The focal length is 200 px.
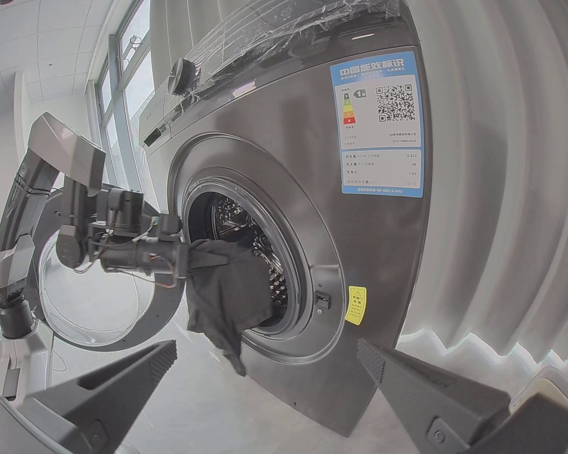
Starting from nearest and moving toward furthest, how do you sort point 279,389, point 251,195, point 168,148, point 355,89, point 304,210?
1. point 355,89
2. point 304,210
3. point 251,195
4. point 168,148
5. point 279,389

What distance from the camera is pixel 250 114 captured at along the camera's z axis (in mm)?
200

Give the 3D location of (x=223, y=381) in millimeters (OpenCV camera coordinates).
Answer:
(-197, 516, 520)

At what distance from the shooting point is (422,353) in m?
0.528

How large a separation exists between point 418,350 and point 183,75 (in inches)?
37.86

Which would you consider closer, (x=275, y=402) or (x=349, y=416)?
(x=349, y=416)

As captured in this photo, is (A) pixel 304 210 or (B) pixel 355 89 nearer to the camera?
(B) pixel 355 89

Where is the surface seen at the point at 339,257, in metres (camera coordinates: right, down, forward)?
(0.057, 0.031, 0.197)

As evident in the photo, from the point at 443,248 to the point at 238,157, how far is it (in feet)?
2.016

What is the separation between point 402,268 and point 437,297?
615 millimetres

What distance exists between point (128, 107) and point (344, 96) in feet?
9.376

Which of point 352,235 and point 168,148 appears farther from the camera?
point 168,148

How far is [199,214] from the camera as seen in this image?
1.368 ft

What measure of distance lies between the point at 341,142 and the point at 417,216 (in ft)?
0.277

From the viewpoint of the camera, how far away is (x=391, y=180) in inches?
5.64

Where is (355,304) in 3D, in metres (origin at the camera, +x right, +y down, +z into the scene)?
(0.080, 0.083, 0.200)

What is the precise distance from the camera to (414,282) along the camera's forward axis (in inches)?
6.21

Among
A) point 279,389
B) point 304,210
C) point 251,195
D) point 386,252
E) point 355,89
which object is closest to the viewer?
point 355,89

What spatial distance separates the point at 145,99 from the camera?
5.068ft

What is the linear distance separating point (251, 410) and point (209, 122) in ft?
2.309

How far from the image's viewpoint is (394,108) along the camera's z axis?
12.3cm

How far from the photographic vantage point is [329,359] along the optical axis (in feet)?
0.849

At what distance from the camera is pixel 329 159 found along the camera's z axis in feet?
0.555
